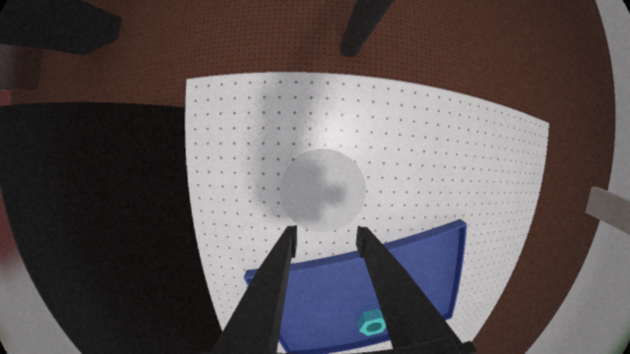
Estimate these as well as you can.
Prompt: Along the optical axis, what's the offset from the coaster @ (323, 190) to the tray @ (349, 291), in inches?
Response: 1.4

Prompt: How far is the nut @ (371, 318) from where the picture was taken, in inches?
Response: 10.3

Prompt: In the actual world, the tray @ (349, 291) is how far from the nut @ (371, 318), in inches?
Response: 2.2

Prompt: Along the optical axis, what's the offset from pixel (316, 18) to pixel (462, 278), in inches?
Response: -22.1

